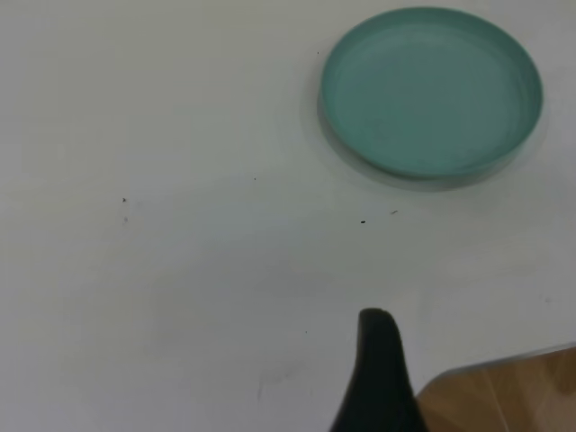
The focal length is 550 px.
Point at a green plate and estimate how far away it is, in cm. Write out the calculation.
Position in the image: (430, 92)
Opposite edges: (320, 92), (542, 92)
Size in pixels = 542 - 320 = 222 px
Physical size ~ 20.4 cm
Depth = focal length * physical size / size in pixels = 550 * 20.4 / 222 = 50.5 cm
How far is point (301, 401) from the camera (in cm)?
40.8
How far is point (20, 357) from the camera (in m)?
0.435
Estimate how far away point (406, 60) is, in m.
0.549
